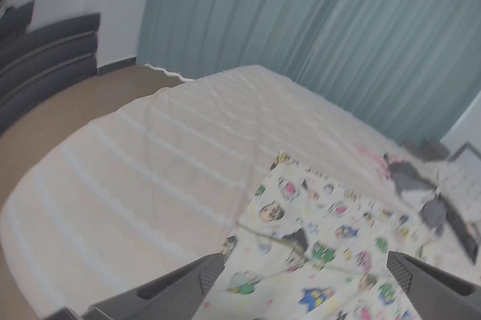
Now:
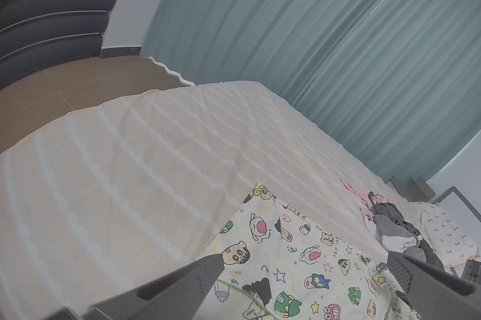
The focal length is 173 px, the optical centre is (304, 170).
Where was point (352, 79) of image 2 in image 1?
[351, 47]
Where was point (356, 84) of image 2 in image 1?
[356, 51]
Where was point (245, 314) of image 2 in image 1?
[287, 262]
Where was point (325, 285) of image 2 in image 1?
[354, 235]
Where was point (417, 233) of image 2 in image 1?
[435, 187]
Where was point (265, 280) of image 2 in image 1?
[301, 230]
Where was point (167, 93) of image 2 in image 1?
[177, 88]
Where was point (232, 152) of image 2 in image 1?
[251, 129]
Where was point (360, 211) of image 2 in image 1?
[377, 172]
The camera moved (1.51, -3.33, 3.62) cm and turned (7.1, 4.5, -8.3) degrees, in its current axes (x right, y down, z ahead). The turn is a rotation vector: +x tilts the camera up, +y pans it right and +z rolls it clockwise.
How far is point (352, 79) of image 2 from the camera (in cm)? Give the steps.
In image 1: (351, 47)
Lens distortion: too large to triangulate
Depth by eye ≈ 129.2 cm
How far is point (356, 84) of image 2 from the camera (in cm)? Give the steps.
In image 1: (356, 51)
Lens distortion: too large to triangulate
Depth by eye ≈ 131.2 cm
